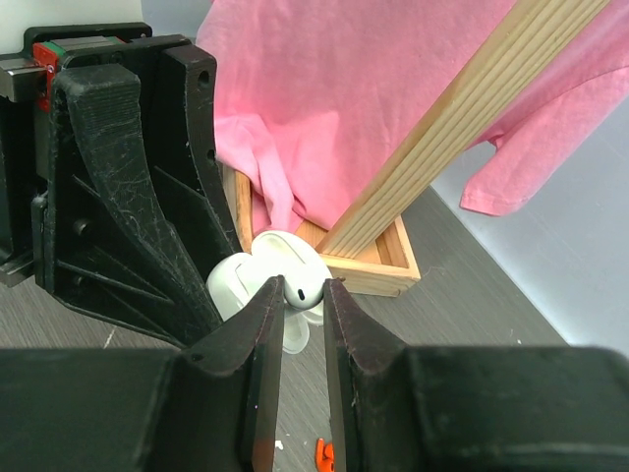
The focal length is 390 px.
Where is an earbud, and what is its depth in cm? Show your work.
Pixel: (302, 280)
Edges: (304, 266), (304, 309)
Size in pixels = 309 - 266 = 43 px
Actual size: about 1.6 cm
Distance = focal length * actual size / size in pixels = 390 * 1.6 / 43 = 14.5 cm
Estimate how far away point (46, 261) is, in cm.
14.3
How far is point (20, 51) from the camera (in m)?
0.109
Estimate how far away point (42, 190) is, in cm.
14.1
